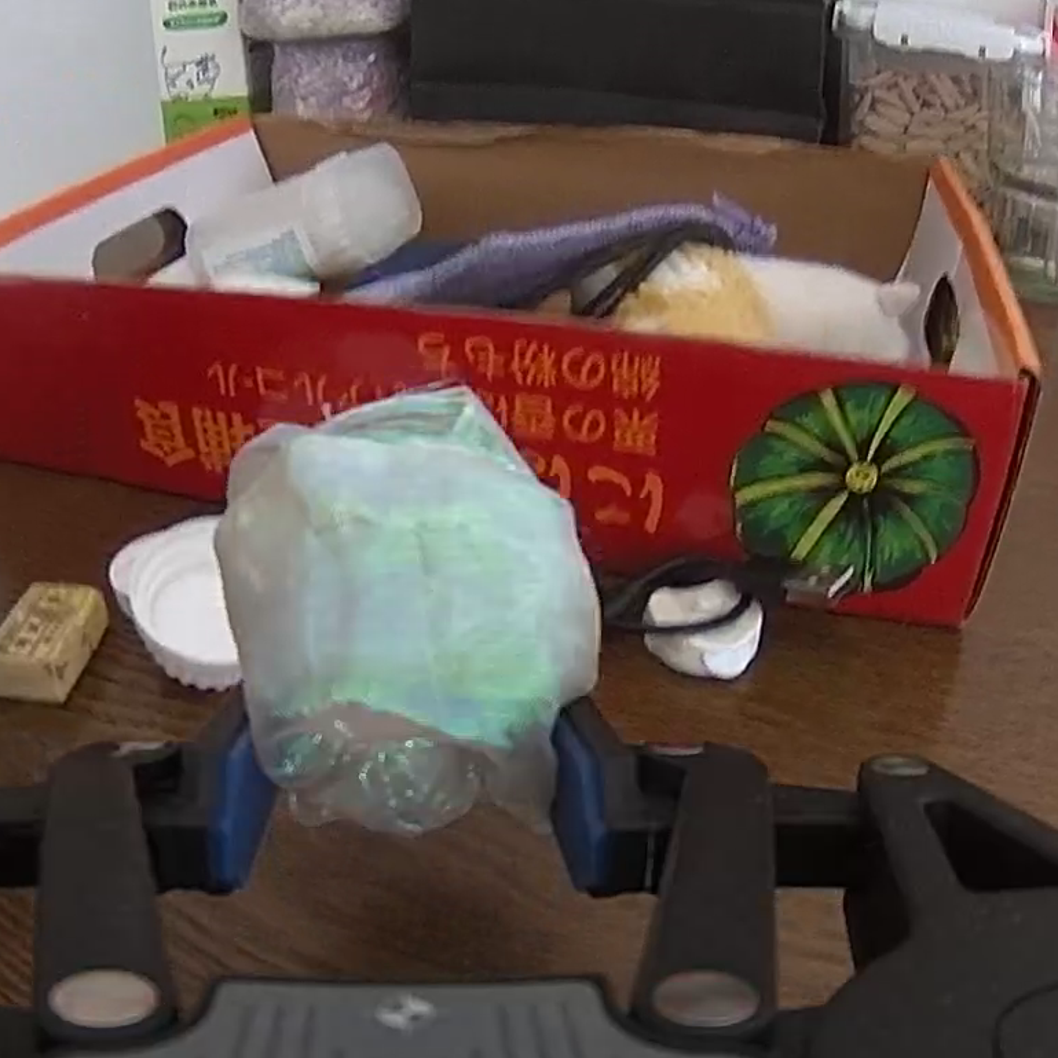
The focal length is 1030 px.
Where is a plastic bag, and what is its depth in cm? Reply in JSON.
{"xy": [409, 590], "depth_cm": 11.8}
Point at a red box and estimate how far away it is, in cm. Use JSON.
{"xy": [883, 472], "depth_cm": 22.0}
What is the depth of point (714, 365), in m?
0.22
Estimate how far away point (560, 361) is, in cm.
23.8
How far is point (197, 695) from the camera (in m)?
0.23
